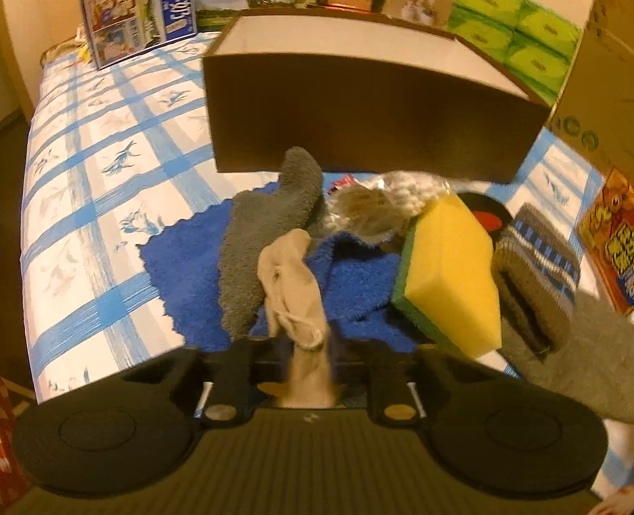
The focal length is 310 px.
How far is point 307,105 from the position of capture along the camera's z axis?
0.227 metres

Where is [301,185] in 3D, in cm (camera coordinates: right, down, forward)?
(-1.2, -5.4, 22.6)

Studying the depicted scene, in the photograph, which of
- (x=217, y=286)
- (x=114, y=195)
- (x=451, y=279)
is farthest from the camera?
(x=114, y=195)

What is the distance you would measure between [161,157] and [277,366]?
28.8 centimetres

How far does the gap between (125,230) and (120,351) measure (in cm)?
11.1

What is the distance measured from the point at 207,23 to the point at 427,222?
0.813 meters

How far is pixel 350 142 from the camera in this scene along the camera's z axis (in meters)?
0.262

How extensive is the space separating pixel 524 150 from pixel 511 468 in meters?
0.344

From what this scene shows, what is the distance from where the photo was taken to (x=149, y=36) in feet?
1.659

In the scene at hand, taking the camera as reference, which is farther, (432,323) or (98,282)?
(98,282)

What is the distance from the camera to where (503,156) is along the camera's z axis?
0.279 meters

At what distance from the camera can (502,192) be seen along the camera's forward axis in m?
0.305

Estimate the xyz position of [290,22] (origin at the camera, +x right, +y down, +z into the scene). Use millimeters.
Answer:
(-37, -337, 341)

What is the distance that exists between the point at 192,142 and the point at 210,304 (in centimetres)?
21.4

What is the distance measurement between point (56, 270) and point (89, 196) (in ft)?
0.296

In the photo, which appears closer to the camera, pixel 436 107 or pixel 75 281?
pixel 75 281

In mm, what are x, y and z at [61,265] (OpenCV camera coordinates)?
(-229, 9, 202)

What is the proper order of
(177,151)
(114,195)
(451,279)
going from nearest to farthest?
(451,279), (114,195), (177,151)

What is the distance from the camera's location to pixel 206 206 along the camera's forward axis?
0.252 m

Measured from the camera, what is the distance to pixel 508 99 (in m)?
0.218

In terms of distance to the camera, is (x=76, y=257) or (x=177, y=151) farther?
(x=177, y=151)

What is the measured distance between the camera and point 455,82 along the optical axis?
0.686 ft

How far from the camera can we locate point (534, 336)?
0.562 ft
